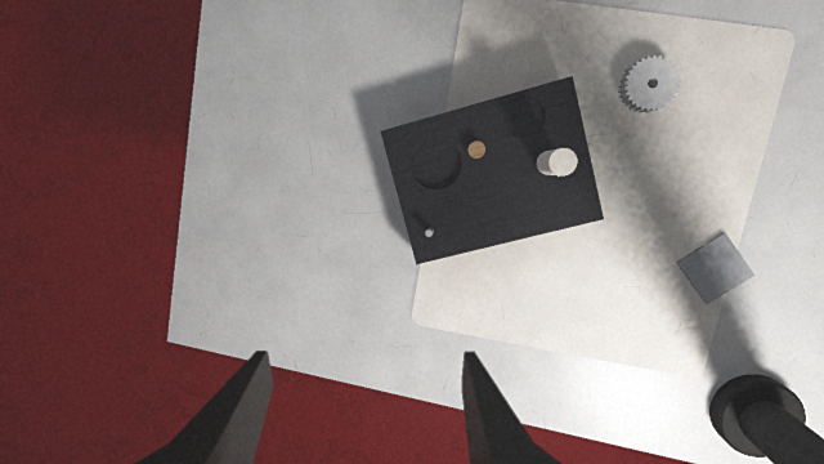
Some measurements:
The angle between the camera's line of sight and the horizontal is 80°.
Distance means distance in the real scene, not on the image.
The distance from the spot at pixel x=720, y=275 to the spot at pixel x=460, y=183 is 305 mm.
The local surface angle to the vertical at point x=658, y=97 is 90°.
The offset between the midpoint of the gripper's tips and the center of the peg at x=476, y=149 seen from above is 87 mm.
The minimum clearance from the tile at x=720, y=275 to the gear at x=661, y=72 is 153 mm.
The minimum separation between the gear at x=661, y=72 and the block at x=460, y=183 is 54 mm.
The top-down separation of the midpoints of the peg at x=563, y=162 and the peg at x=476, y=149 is 74 mm.
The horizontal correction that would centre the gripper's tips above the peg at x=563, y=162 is 131 mm.
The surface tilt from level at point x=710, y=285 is 0°.
